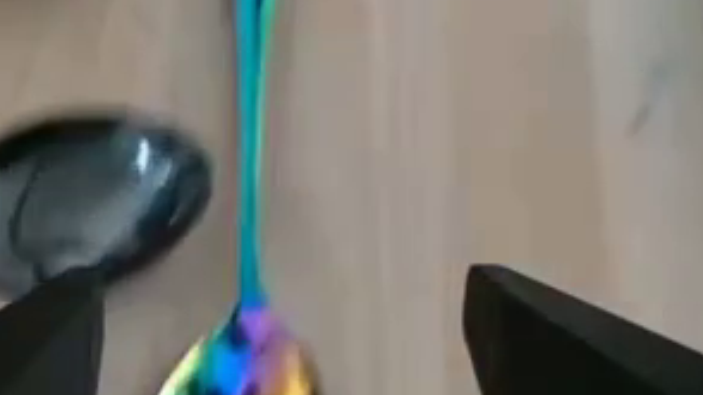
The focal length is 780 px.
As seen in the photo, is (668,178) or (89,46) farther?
(668,178)

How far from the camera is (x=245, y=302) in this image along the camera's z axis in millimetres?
163

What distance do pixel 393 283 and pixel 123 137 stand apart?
0.237ft

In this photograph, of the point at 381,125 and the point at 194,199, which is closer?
the point at 194,199

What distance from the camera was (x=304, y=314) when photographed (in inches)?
6.78

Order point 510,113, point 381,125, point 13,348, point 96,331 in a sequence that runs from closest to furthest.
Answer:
point 13,348 < point 96,331 < point 381,125 < point 510,113

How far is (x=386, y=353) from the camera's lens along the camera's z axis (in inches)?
6.97

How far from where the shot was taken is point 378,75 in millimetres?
207

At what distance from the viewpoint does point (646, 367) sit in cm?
7.9

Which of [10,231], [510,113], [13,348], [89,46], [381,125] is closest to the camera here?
[13,348]

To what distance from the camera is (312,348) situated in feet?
0.557

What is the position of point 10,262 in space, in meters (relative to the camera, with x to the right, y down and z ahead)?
(-0.065, 0.013, 0.139)

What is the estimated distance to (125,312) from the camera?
155 millimetres

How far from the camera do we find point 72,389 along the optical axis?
0.086 m

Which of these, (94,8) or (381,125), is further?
(381,125)

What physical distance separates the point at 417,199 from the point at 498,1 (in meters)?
0.077

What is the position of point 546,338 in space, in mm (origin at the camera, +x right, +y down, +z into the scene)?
(21, 15, 90)

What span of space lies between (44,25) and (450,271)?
0.113 meters

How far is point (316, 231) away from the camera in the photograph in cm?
18.1

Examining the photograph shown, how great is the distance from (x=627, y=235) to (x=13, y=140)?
159 mm

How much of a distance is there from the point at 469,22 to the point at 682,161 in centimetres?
7.3

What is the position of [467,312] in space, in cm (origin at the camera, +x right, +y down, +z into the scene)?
(1.5, 1.6, 11.3)

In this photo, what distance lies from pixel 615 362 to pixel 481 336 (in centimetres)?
2.7
